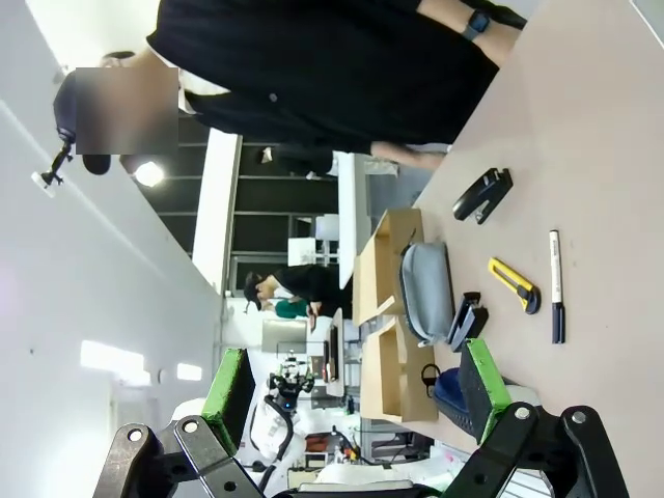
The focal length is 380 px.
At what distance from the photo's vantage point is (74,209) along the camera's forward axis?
206.9 centimetres

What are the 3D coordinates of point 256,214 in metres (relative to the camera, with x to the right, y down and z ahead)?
(-1.288, -0.736, 6.409)

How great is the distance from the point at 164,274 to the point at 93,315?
1.546 meters

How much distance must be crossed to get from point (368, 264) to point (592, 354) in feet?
2.776

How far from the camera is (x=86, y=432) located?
2031 mm

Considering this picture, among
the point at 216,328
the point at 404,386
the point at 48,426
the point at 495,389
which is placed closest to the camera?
the point at 495,389

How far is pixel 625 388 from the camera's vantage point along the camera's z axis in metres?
0.278

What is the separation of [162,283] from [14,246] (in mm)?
2365

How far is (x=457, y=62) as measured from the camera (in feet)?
2.199

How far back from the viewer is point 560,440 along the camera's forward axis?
8.1 centimetres

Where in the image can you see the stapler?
[482,194]

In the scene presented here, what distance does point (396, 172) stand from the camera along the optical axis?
420.7 centimetres

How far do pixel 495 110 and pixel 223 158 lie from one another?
5824mm

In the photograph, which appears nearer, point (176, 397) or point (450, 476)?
point (450, 476)

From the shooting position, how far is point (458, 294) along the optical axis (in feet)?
2.335

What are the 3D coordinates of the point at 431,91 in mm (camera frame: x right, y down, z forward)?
(206, -344, 720)

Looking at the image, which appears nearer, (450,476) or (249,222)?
(450,476)

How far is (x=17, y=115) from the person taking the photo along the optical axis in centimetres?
149.9
